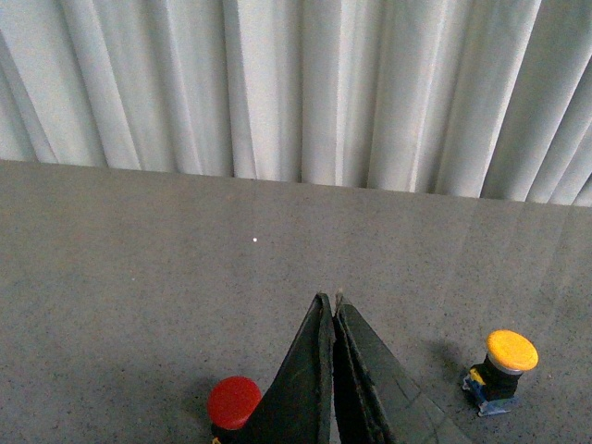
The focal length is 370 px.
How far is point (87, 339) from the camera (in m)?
0.389
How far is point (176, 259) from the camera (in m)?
0.514
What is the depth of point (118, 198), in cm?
68.0
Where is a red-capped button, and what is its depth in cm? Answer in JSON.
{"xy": [232, 402], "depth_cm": 25.5}
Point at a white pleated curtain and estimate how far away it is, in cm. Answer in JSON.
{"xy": [296, 92], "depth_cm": 66.1}
